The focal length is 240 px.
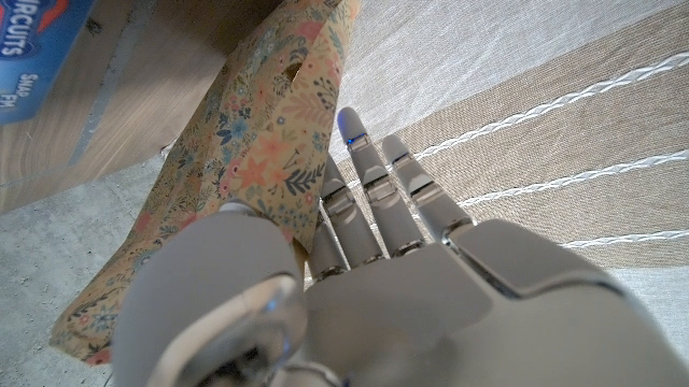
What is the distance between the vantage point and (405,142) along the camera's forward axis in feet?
1.444

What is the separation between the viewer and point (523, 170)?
1.241 feet

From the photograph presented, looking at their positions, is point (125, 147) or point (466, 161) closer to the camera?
point (466, 161)

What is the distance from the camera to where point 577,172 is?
0.350 m

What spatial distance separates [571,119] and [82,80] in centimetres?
60.0

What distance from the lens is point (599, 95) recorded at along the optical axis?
30.6 centimetres

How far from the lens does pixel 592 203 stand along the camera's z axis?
0.358 metres

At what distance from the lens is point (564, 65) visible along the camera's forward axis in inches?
12.11

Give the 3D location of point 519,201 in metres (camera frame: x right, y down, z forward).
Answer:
(0.301, 0.003, 0.400)

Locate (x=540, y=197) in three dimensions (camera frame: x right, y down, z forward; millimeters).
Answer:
(323, -4, 384)

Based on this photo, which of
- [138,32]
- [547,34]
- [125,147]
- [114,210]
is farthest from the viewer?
[114,210]

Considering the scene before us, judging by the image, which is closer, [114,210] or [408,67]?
[408,67]

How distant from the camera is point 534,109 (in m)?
0.340

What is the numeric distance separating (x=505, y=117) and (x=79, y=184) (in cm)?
95.1

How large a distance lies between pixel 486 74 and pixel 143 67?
45.9 centimetres

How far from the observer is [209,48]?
34.3cm

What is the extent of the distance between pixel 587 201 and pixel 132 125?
2.539ft

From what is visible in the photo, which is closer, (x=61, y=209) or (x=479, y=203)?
(x=479, y=203)

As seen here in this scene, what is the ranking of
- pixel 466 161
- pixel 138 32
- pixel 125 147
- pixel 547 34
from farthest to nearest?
pixel 125 147
pixel 466 161
pixel 547 34
pixel 138 32

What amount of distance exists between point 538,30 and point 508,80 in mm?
56

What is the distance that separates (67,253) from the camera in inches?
23.22

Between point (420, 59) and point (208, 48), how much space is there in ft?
1.033

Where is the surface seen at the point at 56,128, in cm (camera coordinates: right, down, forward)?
(-37.6, -8.8, 32.0)
